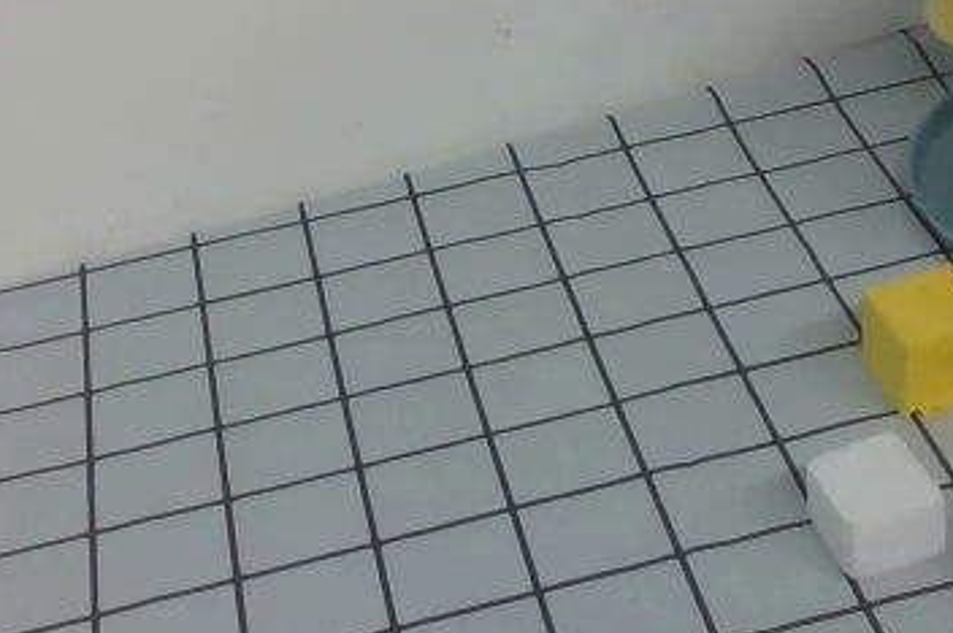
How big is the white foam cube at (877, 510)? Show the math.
Actual size ~ 4.0 cm
Edge pixels: (856, 445), (896, 566)
Size in pixels = sqrt((896 - 856)**2 + (566 - 445)**2) = 127 px
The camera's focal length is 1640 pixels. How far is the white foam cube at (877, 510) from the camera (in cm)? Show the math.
Distance from the camera = focal length * actual size / size in pixels = 1640 * 4.0 / 127 = 51.7 cm
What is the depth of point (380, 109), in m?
0.708
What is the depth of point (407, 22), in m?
0.687
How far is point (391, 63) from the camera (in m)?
0.696
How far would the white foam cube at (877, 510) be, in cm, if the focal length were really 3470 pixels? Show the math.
Distance from the camera = focal length * actual size / size in pixels = 3470 * 4.0 / 127 = 109.3 cm
